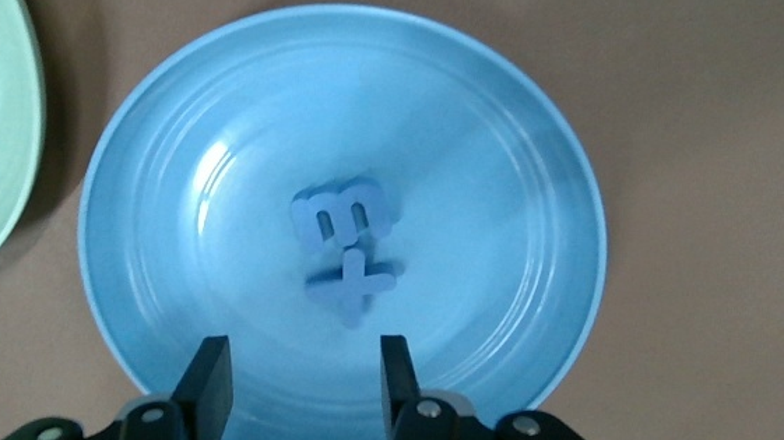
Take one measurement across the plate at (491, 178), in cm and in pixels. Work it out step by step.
Physical size ≈ 19.3 cm
Opposite edges: (101, 333), (574, 135)
Apparent size = √((574 - 101)² + (333 - 135)²) = 513 px
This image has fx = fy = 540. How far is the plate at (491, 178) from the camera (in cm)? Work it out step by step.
Distance from the camera = focal length × physical size / apparent size = 540 × 19.3 / 513 = 20.3 cm
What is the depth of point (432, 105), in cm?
20.0
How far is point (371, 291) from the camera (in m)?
0.220
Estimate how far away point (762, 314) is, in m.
0.230
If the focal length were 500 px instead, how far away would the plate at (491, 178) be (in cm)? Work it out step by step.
Distance from the camera = focal length × physical size / apparent size = 500 × 19.3 / 513 = 18.8 cm
